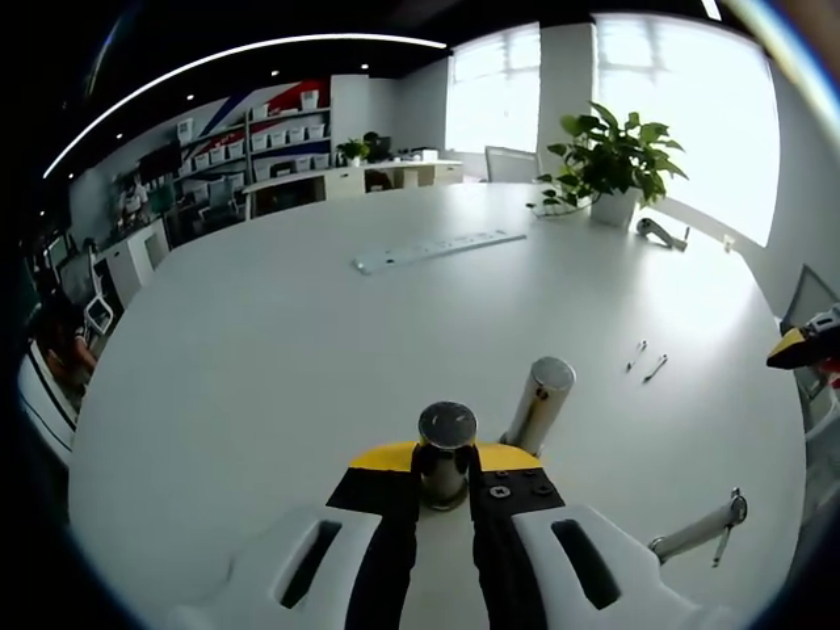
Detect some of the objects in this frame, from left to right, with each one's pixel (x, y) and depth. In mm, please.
white storage bin: [236, 181]; 3287 mm
white storage bin: [259, 142]; 3195 mm
white storage bin: [261, 172]; 3511 mm
white storage bin: [295, 134]; 3440 mm
white storage bin: [303, 163]; 3770 mm
white storage bin: [309, 99]; 3195 mm
white storage bin: [320, 162]; 3923 mm
green potted plant: [353, 151]; 2537 mm
white power strip: [370, 263]; 345 mm
office chair: [504, 164]; 1400 mm
green potted plant: [613, 167]; 522 mm

